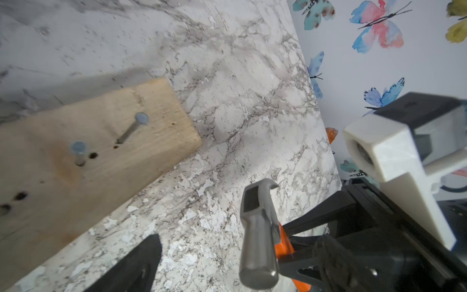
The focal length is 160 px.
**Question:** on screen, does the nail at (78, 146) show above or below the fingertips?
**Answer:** Above

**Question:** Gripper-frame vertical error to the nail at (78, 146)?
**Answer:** Up: 3.5 centimetres

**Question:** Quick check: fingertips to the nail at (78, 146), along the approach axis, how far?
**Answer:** 4.7 centimetres

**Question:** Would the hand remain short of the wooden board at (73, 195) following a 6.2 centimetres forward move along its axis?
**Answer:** No

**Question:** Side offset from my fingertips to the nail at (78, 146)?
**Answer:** Left: 11.7 centimetres

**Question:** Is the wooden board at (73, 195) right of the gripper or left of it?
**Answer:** Left

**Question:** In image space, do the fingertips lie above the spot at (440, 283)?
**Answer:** Yes

